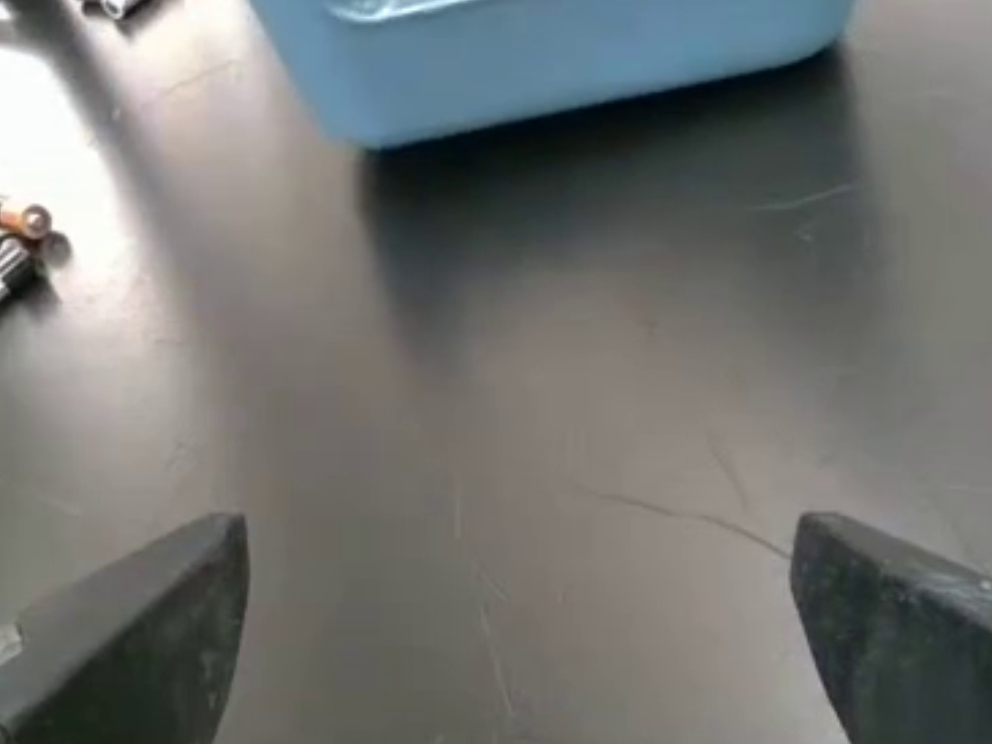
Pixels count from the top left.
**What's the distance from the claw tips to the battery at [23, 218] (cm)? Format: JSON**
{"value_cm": 30.8}

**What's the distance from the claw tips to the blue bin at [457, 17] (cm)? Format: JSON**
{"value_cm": 20.6}

